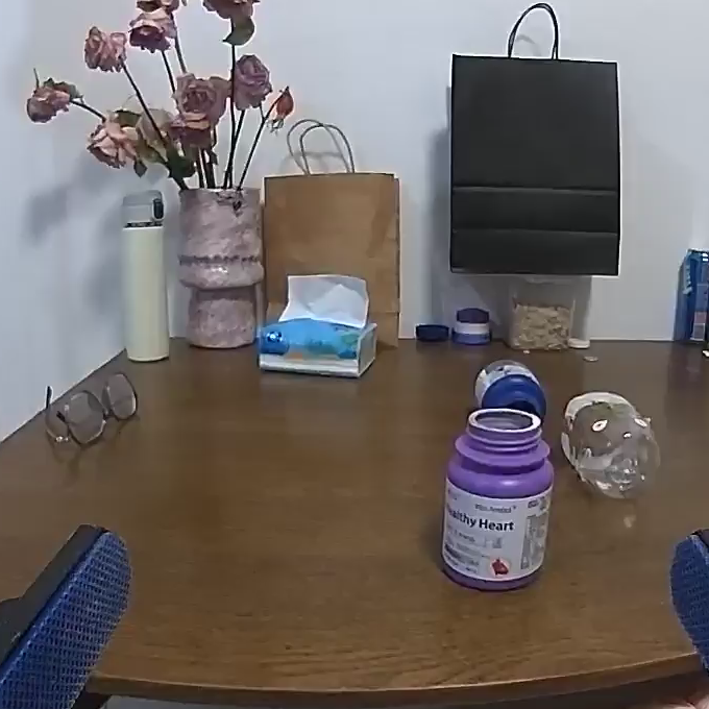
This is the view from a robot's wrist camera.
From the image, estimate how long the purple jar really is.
The maximum extent of the purple jar is roughly 4.2 inches.
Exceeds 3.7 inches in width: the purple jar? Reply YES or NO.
NO.
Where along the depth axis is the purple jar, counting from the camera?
The camera sees the purple jar at a depth of 13.6 inches.
